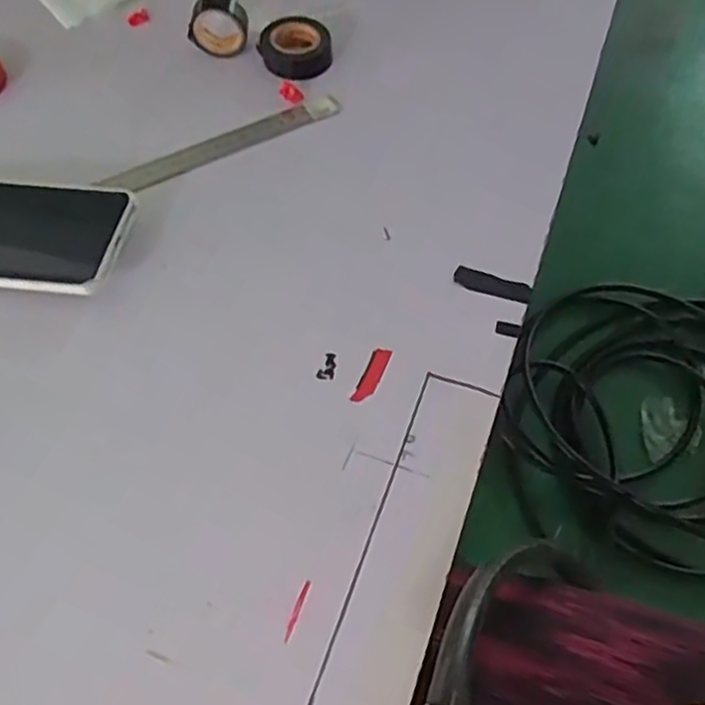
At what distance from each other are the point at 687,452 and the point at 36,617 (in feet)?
3.140

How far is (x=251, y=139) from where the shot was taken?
1.717ft

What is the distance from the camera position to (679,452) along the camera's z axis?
3.648 feet

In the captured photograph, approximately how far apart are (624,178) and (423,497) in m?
1.475

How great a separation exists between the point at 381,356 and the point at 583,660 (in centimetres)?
21.2

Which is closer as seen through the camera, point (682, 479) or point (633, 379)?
point (682, 479)

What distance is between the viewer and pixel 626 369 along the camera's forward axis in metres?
1.203

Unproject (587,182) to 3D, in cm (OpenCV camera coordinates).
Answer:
(55.6, -40.0, 164.7)

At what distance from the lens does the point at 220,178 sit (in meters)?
0.508

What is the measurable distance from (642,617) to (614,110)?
1.391 m

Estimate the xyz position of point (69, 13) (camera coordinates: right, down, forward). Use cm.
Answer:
(-22.6, -27.3, 60.9)

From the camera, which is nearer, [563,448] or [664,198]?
[563,448]

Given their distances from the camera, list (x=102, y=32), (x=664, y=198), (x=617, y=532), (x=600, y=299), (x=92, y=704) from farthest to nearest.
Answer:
(x=664, y=198) → (x=600, y=299) → (x=617, y=532) → (x=102, y=32) → (x=92, y=704)

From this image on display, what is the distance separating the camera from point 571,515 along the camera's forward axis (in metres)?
1.071

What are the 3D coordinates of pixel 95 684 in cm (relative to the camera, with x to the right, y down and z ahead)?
(-17.5, 22.9, 51.2)

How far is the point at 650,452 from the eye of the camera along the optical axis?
3.653 ft

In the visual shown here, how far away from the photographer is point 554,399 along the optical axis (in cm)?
114.6

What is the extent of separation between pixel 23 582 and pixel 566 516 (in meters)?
0.778

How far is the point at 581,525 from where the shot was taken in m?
1.068

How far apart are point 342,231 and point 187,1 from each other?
0.231 m

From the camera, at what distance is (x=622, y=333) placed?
1249 millimetres

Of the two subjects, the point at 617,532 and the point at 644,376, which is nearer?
the point at 617,532

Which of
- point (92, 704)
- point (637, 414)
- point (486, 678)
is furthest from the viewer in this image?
point (637, 414)
